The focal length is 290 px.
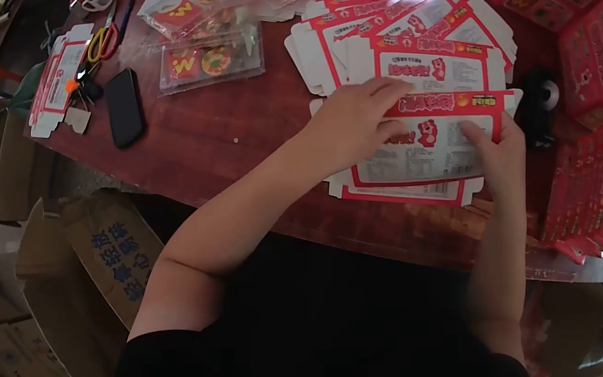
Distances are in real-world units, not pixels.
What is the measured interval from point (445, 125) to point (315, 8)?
30.4cm

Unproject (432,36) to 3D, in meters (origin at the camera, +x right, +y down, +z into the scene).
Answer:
(0.215, -0.242, 0.377)

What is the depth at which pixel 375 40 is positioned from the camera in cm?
39.2

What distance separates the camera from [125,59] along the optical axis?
49.5cm

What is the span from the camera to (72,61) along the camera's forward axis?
50.1 centimetres

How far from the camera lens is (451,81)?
15.14 inches

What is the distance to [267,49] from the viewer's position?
45.0 cm

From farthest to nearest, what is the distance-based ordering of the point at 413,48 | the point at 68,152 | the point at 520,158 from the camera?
1. the point at 68,152
2. the point at 413,48
3. the point at 520,158

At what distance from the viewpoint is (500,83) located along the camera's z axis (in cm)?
37.6

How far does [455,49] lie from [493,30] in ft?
0.329

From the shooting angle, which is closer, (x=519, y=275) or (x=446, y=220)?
(x=519, y=275)

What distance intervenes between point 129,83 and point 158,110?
0.333ft

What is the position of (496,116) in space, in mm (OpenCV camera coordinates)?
(233, -81, 274)

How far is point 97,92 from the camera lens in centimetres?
49.2

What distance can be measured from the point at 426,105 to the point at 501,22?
30.2 centimetres

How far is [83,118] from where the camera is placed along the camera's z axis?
487 millimetres

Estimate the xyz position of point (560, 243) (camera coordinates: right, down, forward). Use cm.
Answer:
(46.0, 11.4, 34.4)

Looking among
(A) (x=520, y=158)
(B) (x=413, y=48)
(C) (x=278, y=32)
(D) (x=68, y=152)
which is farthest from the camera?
(D) (x=68, y=152)

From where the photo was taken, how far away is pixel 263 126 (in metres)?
0.470

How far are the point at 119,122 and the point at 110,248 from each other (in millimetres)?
296

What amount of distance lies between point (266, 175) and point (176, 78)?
316mm

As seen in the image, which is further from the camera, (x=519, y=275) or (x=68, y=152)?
(x=68, y=152)

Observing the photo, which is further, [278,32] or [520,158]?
[278,32]
